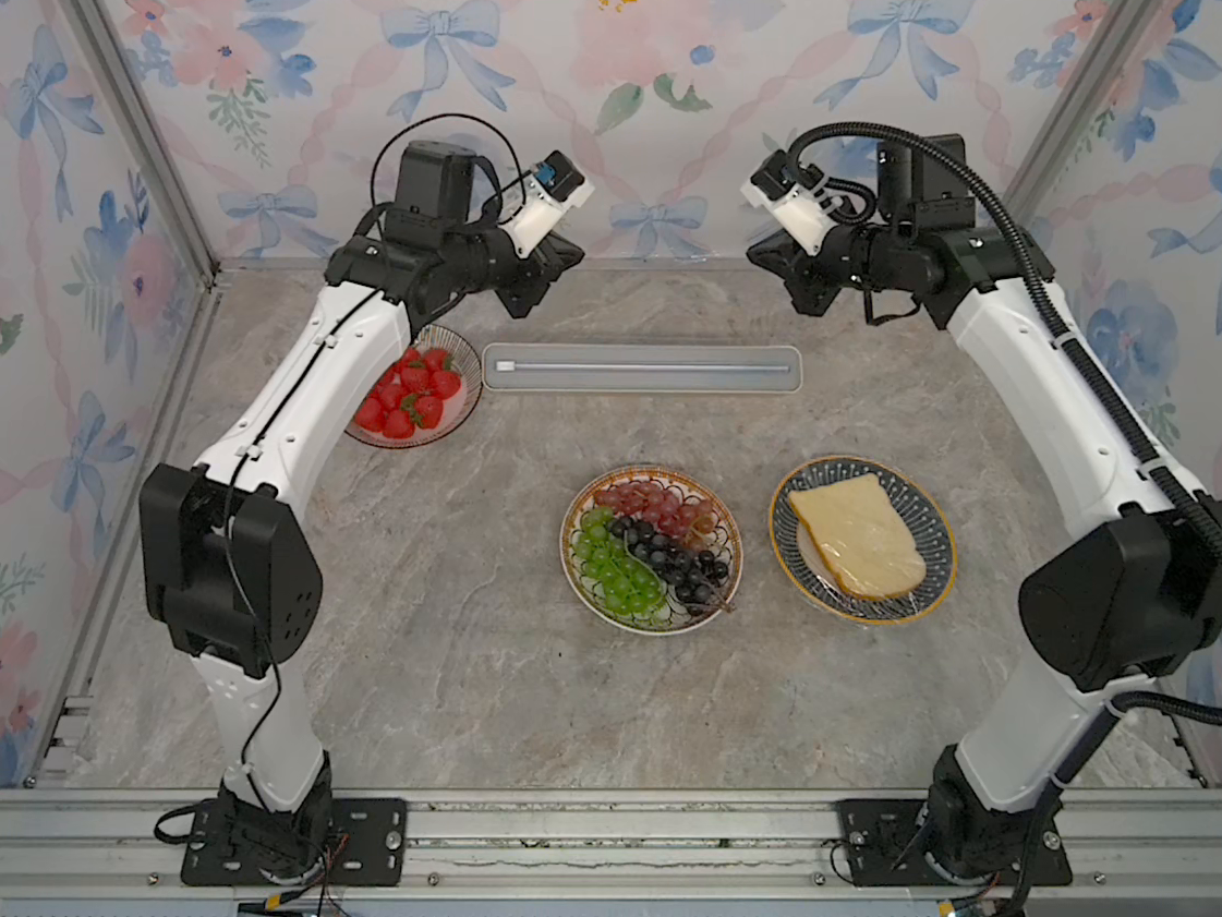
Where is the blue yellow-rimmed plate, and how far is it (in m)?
(858, 534), 0.917 m
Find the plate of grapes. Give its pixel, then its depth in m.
(644, 551), 0.896 m
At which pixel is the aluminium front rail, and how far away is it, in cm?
(643, 880), 74.8 cm
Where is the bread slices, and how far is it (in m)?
(871, 549), 0.903 m
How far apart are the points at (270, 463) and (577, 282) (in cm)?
77.2
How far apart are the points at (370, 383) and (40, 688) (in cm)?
62.6
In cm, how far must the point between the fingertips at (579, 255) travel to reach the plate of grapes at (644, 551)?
33.4
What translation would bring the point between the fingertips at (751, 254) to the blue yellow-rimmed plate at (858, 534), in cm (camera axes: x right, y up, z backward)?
14.1, -30.6, -8.4
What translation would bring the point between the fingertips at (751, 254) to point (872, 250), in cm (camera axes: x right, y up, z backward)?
6.6, -1.3, 14.5
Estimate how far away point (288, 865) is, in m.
0.70
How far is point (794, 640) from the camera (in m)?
0.88
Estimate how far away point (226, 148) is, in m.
1.12
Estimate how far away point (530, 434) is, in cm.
104.9
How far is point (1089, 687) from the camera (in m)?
0.52
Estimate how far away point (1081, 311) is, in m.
1.06
